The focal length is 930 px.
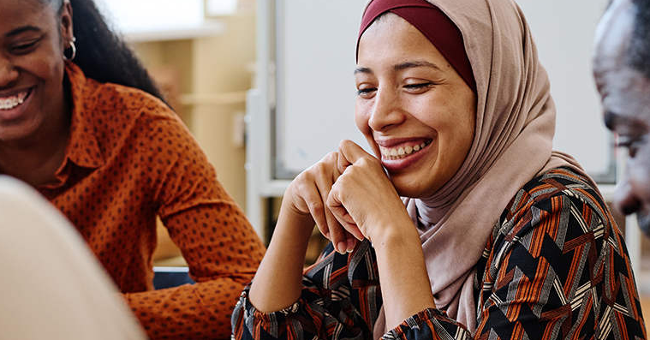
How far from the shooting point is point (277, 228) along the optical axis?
140 centimetres

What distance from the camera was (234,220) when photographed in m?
1.63

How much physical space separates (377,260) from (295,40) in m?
1.36

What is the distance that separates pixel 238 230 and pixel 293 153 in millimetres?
989

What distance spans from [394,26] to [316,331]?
1.49 feet

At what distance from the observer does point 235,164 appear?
505 cm

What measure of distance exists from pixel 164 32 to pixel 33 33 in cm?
288

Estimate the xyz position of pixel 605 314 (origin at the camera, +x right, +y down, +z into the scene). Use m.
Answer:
(0.35, 0.18, 1.16)

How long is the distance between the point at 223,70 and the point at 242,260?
3.42m

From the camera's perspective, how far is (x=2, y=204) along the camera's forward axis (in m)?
0.37

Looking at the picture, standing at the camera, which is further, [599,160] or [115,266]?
[599,160]

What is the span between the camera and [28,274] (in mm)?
362

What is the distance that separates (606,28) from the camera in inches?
30.8

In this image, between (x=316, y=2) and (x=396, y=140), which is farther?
(x=316, y=2)

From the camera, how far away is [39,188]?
1.65 m

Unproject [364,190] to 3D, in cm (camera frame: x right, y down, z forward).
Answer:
(6, 3, 131)

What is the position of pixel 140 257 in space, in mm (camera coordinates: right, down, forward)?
(-337, 159, 1705)

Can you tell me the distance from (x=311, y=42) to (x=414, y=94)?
4.24ft

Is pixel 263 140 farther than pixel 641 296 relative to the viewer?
No

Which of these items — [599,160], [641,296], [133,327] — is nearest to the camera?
[133,327]

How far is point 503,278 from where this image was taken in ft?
3.81

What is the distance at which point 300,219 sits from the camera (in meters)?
1.40

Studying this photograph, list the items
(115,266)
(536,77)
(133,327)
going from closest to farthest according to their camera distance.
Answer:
(133,327)
(536,77)
(115,266)
